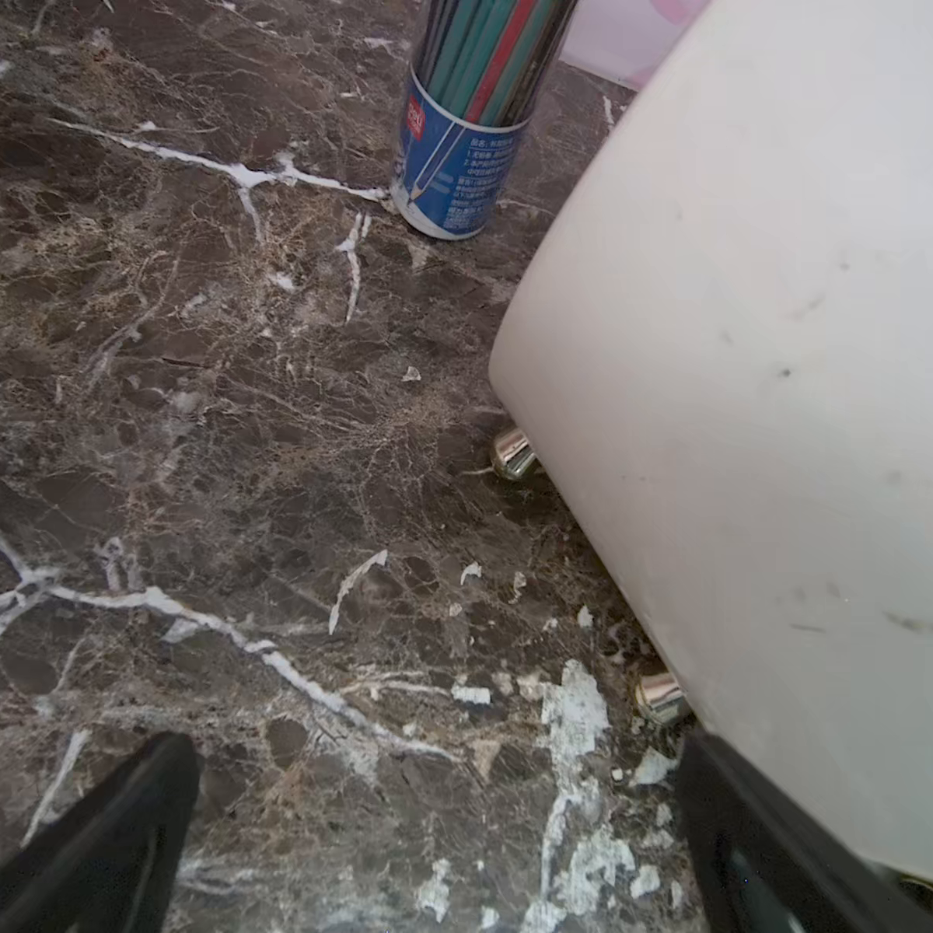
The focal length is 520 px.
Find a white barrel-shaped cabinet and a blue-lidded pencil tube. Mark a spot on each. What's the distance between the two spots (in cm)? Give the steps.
White barrel-shaped cabinet: pixel (876, 404), depth: about 9.7 cm
Blue-lidded pencil tube: pixel (457, 138), depth: about 25.5 cm
Difference across the image: about 15.6 cm
Depth difference = 25.5 - 9.7 = 15.8 cm
Total distance = sqrt(difference across the image^2 + depth difference^2) = sqrt(15.6^2 + 15.8^2) = 22.2 cm
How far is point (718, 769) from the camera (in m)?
0.086
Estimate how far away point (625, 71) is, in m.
0.410
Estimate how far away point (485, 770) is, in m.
0.227
